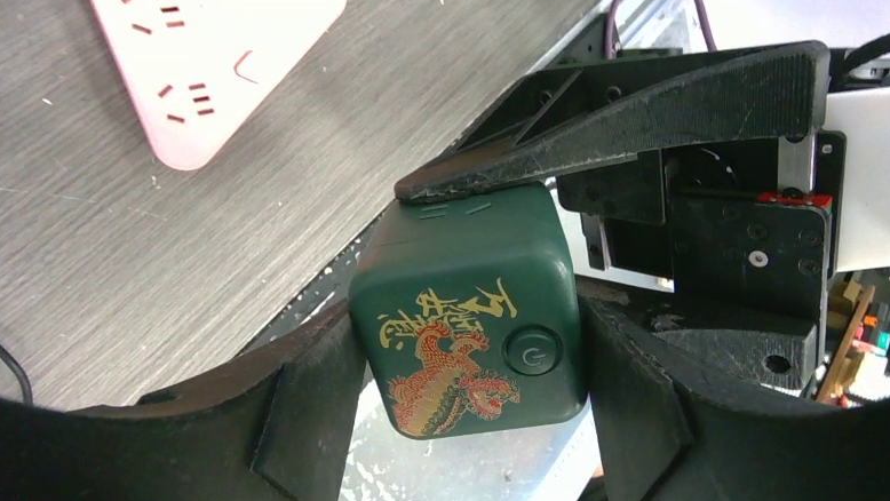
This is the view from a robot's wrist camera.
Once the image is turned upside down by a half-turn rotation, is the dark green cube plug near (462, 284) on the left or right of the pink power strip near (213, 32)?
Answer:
left
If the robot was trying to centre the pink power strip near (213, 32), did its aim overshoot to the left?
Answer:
no
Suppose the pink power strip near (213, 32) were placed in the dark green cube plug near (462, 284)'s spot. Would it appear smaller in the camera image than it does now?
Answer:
no
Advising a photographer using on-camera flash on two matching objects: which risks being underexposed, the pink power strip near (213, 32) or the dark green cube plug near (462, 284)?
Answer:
the pink power strip
